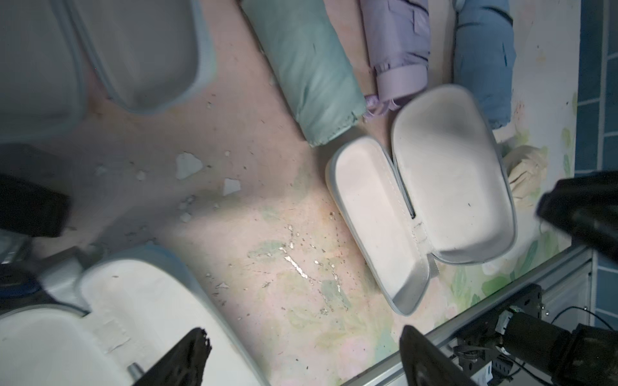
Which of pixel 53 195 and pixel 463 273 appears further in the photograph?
pixel 463 273

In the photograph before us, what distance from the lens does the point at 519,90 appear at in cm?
30.0

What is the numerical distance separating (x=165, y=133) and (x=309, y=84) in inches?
4.38

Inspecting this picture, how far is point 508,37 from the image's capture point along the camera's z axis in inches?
8.73

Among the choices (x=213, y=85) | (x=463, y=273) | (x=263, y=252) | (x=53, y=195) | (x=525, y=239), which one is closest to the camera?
(x=53, y=195)

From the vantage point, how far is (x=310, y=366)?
0.743 ft

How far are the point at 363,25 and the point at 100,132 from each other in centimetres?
23.2

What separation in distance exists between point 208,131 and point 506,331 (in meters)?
0.48

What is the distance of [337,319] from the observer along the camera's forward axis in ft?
0.76

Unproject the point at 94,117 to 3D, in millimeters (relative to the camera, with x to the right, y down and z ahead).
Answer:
(-137, -56, 143)

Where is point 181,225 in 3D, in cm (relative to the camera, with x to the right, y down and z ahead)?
(-9.4, 1.3, 16.9)

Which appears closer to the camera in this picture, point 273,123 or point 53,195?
point 53,195

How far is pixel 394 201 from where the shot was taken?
0.793ft

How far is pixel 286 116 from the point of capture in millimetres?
189

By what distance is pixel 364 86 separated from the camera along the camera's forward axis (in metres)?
0.21

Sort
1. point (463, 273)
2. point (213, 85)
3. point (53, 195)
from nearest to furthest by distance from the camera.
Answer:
point (53, 195)
point (213, 85)
point (463, 273)

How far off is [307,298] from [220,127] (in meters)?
0.17

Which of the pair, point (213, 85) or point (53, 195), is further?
point (213, 85)

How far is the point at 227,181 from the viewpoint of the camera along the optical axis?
0.18m

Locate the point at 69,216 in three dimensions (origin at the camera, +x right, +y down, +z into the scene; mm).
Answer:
(-154, 6, 144)

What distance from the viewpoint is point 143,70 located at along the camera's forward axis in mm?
150

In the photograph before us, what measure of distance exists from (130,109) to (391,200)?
0.796 feet

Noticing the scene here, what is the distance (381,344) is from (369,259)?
0.377 feet
